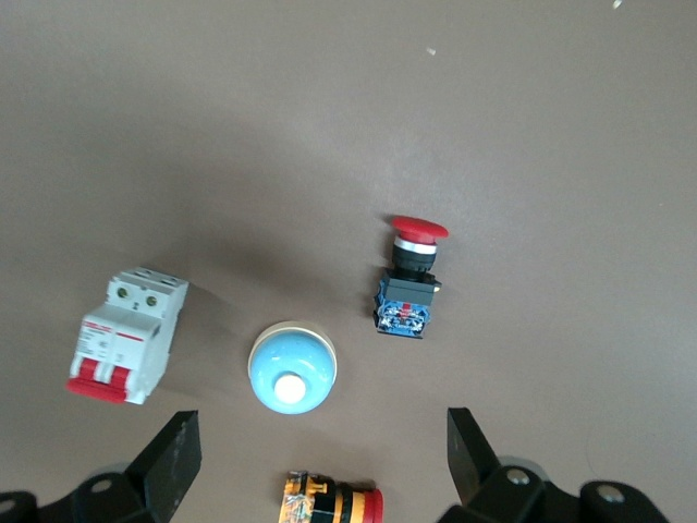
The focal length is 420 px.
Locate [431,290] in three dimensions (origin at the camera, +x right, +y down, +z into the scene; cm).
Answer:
(5.4, 1.8, 28.0)

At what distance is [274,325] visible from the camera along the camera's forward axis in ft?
1.007

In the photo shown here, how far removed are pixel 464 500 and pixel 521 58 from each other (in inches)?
10.80

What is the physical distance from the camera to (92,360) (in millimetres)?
235

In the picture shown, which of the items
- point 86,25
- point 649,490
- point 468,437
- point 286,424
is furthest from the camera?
point 649,490

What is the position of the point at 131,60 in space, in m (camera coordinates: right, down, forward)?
(-0.140, -0.129, 0.265)

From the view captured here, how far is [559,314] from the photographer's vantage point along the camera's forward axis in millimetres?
320

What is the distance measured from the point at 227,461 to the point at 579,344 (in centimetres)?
28.9

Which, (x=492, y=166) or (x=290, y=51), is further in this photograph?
(x=492, y=166)

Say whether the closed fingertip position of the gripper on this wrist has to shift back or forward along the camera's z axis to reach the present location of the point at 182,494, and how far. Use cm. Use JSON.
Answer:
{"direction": "back", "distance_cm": 3.0}

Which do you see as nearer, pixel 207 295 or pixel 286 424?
pixel 207 295

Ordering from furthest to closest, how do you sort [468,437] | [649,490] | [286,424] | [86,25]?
[649,490] → [286,424] → [86,25] → [468,437]

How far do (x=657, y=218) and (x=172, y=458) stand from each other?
349 millimetres

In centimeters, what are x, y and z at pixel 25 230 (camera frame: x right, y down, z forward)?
(-21.9, -2.2, 28.1)

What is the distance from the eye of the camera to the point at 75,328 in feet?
0.972

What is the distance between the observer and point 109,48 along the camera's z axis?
26.3 centimetres

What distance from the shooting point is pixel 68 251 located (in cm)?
28.5

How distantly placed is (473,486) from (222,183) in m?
0.237

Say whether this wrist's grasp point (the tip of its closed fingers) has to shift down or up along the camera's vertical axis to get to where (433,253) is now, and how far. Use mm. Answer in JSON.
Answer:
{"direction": "up", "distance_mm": 66}

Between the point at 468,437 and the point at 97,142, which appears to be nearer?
the point at 468,437

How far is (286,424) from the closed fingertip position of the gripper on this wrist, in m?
0.176

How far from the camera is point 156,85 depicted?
0.883ft

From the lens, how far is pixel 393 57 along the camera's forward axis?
27.6cm

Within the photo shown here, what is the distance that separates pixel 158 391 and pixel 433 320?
211 mm

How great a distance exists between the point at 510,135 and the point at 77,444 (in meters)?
0.388

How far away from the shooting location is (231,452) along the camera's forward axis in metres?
0.324

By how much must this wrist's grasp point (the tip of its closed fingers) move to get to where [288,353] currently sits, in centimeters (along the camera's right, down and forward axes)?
(-3.1, 0.0, 11.6)
